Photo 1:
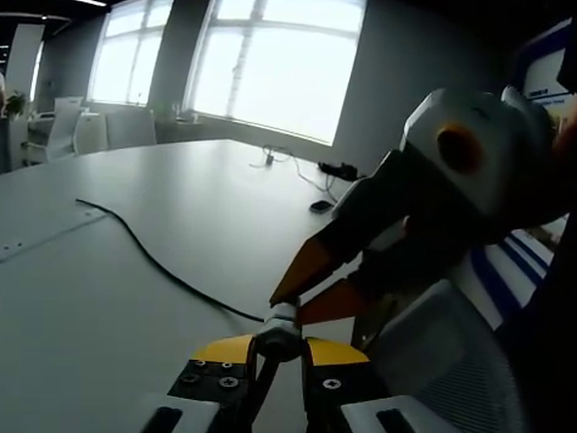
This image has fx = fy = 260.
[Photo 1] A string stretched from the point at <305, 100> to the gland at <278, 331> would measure 254.6 centimetres.
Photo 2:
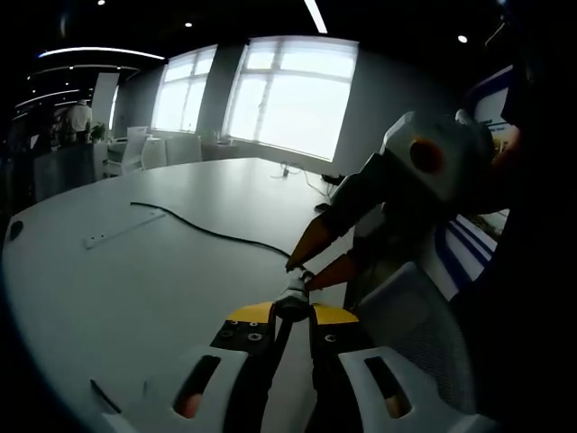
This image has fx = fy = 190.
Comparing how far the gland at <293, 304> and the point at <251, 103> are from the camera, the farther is the point at <251, 103>.
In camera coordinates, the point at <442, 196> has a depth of 10.9 centimetres.
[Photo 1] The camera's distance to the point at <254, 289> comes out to 42.4 centimetres.
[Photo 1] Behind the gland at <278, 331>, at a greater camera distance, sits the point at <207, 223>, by 49.6 centimetres.
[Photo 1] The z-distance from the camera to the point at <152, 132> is 179.0 centimetres.
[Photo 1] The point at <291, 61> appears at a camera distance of 228.0 centimetres.
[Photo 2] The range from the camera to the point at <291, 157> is 246.5 centimetres.
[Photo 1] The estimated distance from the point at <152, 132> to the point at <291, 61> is 151.4 centimetres.
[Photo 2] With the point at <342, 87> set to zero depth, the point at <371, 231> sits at -183.7 centimetres.
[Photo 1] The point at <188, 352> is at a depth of 26.9 centimetres.
